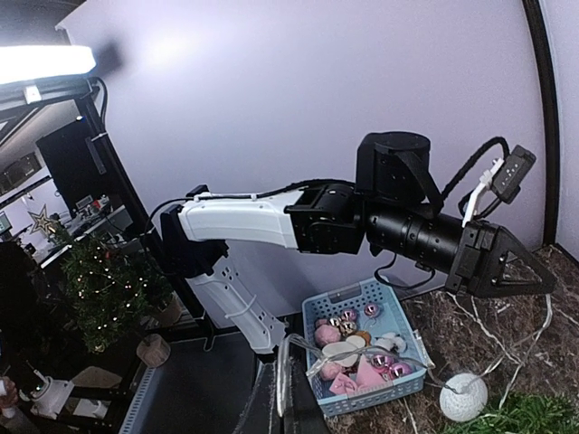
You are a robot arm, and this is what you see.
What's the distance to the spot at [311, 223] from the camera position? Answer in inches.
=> 12.8 inches
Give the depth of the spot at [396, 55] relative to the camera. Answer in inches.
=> 20.3 inches
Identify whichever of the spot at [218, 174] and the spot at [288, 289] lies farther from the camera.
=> the spot at [288, 289]
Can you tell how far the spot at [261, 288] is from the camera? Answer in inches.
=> 30.4 inches
